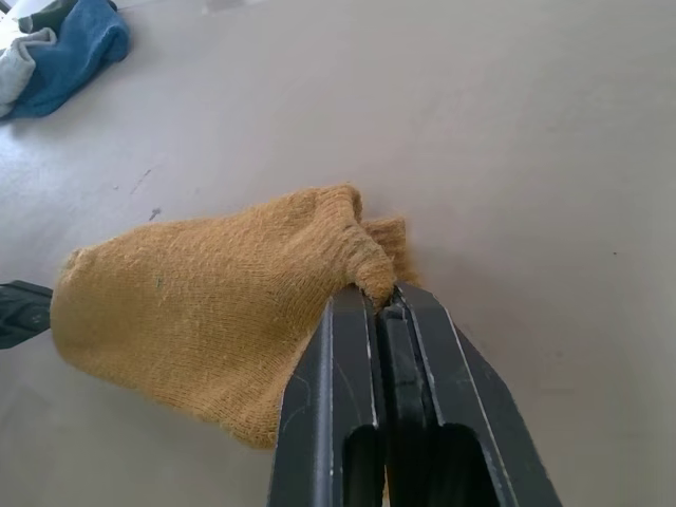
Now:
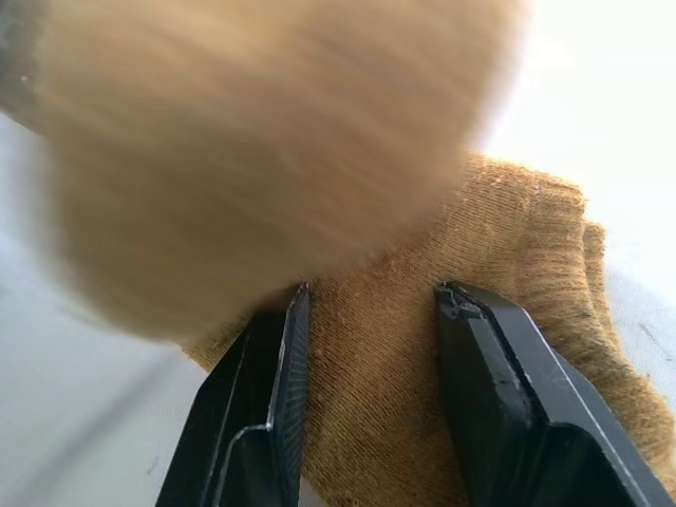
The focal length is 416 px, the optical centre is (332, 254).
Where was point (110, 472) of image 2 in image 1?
out of view
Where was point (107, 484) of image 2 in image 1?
out of view
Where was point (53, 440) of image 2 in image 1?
out of view
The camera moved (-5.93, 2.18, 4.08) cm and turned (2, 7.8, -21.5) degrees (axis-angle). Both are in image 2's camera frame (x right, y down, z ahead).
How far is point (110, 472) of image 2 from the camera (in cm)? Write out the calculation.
Same point in image 1: out of view, so can't triangulate
Depth by eye ≈ 9.4 cm
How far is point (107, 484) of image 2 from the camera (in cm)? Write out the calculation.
Same point in image 1: out of view, so can't triangulate
Depth by eye ≈ 9.3 cm
